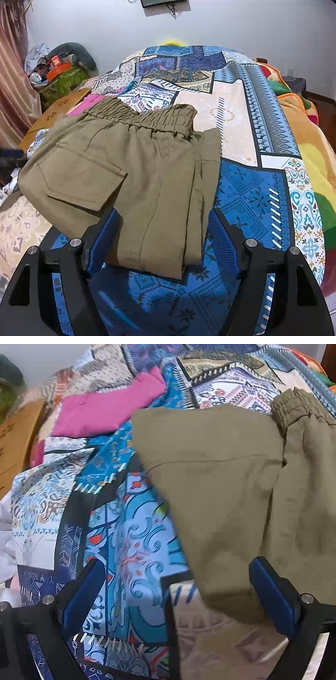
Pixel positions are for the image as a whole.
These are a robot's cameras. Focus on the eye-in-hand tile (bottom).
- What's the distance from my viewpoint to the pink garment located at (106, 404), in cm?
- 34 centimetres
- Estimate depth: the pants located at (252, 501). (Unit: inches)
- 4 inches
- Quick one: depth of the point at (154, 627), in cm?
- 11 centimetres
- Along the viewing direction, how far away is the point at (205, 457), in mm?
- 131 millimetres
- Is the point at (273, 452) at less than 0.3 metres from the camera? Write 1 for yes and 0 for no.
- 1
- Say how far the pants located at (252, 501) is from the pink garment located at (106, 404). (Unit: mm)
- 366 millimetres
